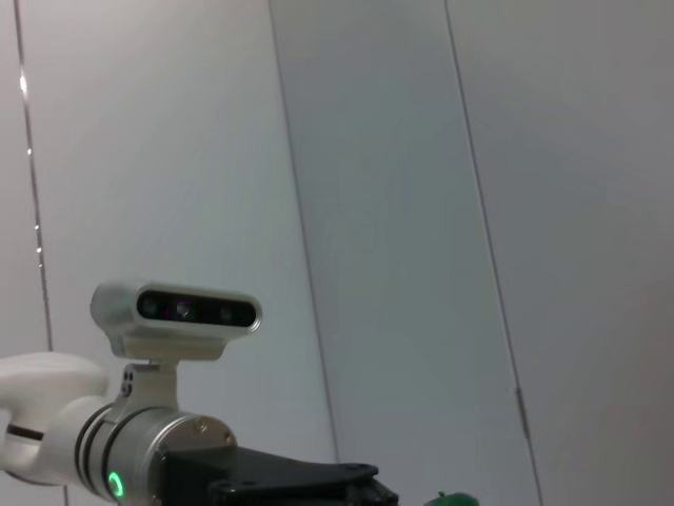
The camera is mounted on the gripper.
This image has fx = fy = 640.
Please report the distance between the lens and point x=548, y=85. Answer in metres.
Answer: About 0.547 m.
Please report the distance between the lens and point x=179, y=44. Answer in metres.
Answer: About 0.913 m.
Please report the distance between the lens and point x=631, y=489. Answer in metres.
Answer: About 0.500 m.
